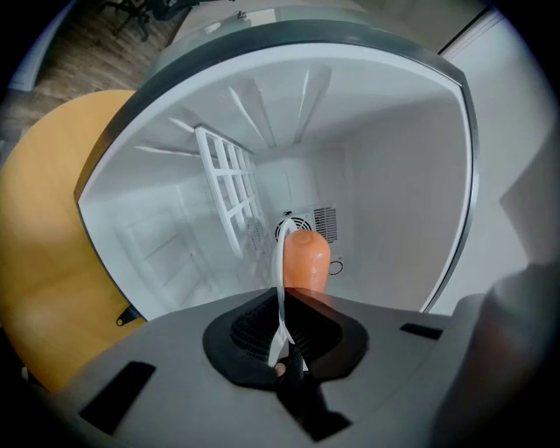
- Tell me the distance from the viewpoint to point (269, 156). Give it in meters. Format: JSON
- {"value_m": 0.233}
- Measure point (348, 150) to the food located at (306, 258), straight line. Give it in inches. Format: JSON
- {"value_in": 8.8}
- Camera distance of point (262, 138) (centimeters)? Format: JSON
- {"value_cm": 14.6}
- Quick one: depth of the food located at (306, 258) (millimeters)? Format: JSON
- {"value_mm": 113}
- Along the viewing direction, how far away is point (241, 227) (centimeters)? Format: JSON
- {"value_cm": 13.1}
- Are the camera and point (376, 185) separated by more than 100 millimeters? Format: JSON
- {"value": true}
